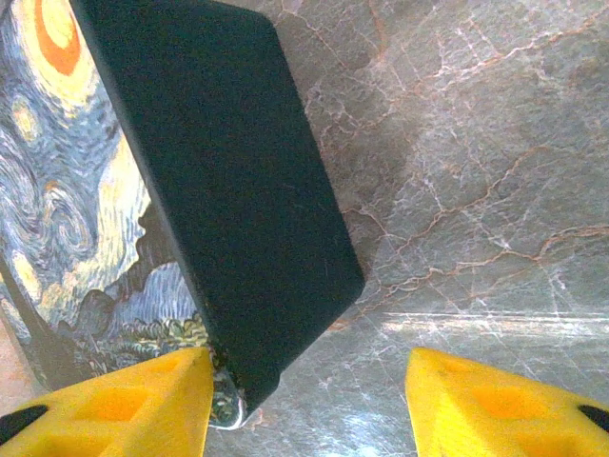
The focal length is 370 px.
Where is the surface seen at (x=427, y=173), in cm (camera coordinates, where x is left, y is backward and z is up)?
(-4.0, -12.5, 1.7)

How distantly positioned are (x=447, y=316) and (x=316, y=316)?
0.171 feet

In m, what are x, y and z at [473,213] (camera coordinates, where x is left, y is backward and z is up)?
(-0.054, -0.120, 0.004)

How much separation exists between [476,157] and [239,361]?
0.299 feet

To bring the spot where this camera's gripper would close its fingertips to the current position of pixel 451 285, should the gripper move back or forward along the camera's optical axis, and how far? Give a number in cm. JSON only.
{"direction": "forward", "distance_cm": 3.8}

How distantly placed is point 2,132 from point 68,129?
0.136 feet

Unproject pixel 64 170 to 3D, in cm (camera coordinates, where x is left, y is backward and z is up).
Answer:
(7.0, -10.5, 1.6)

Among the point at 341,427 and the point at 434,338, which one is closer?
the point at 434,338

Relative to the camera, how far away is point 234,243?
9.7 centimetres

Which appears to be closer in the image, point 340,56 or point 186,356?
point 186,356

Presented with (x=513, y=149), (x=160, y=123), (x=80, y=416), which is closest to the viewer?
(x=80, y=416)

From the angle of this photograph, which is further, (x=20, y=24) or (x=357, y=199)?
(x=357, y=199)

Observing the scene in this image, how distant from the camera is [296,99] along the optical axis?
0.142m

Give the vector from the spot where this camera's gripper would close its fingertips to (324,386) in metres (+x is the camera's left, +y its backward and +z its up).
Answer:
(-0.007, -0.091, -0.045)

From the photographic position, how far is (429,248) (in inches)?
5.21

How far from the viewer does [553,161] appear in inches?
4.09

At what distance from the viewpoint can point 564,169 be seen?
0.338 feet

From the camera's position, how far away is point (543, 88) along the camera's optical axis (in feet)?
0.329

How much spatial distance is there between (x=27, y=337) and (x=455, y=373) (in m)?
0.199

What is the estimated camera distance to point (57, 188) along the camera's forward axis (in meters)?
0.111

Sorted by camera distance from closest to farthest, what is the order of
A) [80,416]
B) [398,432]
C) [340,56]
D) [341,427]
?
[80,416] < [340,56] < [398,432] < [341,427]

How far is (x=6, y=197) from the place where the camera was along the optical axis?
13.4 centimetres

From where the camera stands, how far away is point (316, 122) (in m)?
0.143

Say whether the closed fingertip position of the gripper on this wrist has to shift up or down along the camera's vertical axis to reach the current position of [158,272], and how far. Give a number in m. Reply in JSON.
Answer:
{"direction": "up", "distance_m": 0.023}

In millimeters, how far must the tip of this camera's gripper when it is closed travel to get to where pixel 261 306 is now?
20

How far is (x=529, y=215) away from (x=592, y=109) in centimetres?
3.2

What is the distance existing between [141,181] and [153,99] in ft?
0.064
